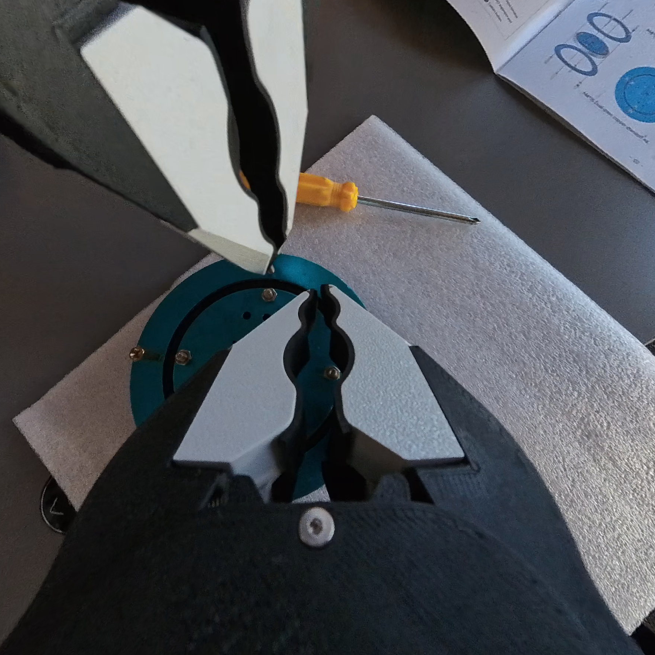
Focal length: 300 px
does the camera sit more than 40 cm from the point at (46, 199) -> no
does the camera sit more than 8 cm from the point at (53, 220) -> yes
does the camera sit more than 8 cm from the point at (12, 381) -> yes
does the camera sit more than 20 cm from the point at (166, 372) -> no
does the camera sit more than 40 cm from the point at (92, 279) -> no
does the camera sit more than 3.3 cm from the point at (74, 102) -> yes
